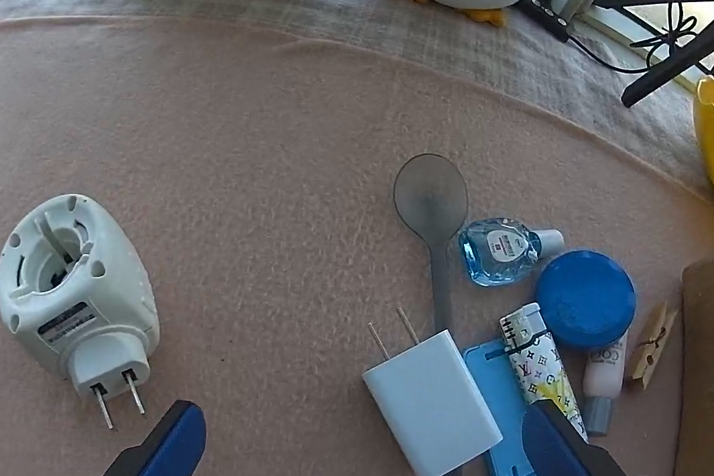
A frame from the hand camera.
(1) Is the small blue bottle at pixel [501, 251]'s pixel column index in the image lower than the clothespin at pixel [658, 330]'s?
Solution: yes
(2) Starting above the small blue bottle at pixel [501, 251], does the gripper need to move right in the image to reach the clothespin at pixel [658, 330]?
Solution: yes
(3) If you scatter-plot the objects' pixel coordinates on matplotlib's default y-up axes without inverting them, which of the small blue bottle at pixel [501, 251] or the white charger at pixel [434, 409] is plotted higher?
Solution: the white charger
